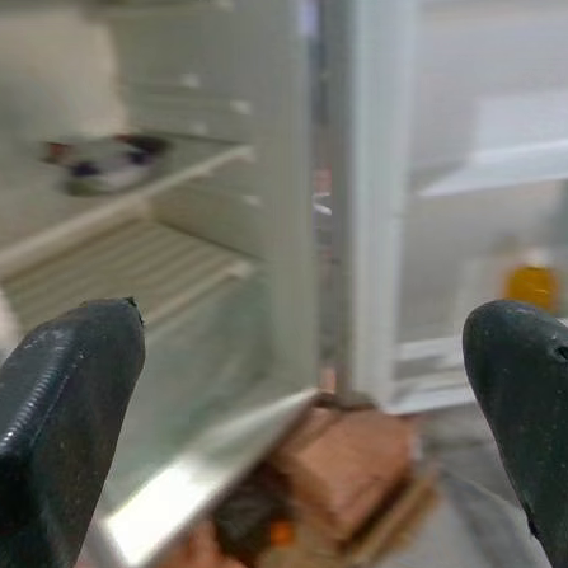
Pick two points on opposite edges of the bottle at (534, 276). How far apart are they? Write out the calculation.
True size ≈ 6.9 cm
Edges: (513, 269), (558, 284)
Size in the image = √((558 - 513)² + (284 - 269)²) = 47 px
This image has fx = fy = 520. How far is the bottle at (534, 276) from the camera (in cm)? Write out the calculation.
Distance = focal length · true size / size in the image = 520 · 6.9 / 47 = 76.3 cm
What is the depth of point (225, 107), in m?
0.661
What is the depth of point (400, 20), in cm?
46.6
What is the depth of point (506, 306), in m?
0.095
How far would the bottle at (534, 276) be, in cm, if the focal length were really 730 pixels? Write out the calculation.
Distance = focal length · true size / size in the image = 730 · 6.9 / 47 = 107.2 cm
